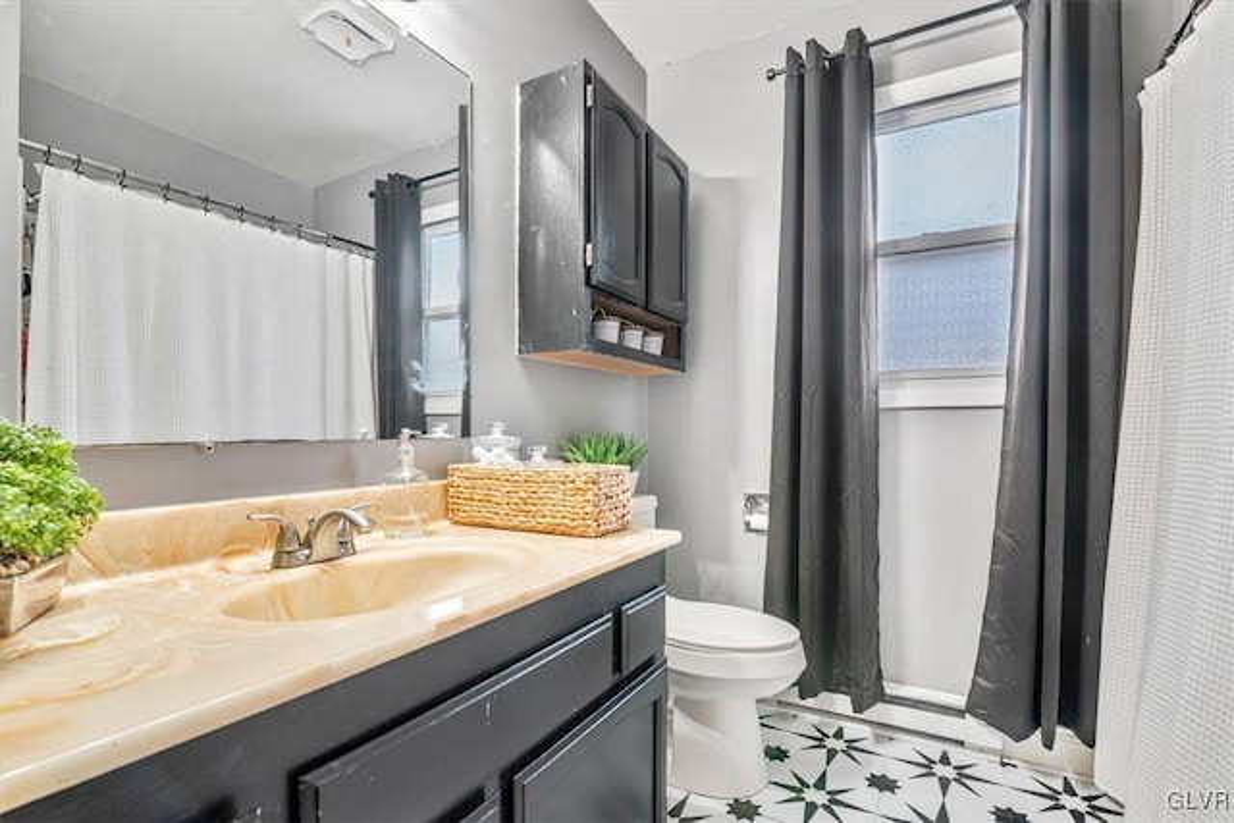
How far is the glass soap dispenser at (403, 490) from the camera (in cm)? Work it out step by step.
Endpoints: (408, 429), (401, 539)
Physical size ≈ 23.0 cm
Size in pixels = sqrt((408 - 401)^2 + (539 - 429)^2) = 110 px
Focal length ≈ 590 px
Distance from the camera = focal length * physical size / size in pixels = 590 * 23.0 / 110 = 123.4 cm
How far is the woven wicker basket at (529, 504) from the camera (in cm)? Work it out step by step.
Endpoints: (446, 494), (631, 502)
Physical size ≈ 38.0 cm
Size in pixels = sqrt((631 - 446)^2 + (502 - 494)^2) = 185 px
Distance from the camera = focal length * physical size / size in pixels = 590 * 38.0 / 185 = 121.2 cm
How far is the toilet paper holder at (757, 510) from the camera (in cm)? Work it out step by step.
Endpoints: (756, 491), (755, 533)
Physical size ≈ 15.3 cm
Size in pixels = sqrt((756 - 755)^2 + (533 - 491)^2) = 42 px
Distance from the camera = focal length * physical size / size in pixels = 590 * 15.3 / 42 = 214.9 cm
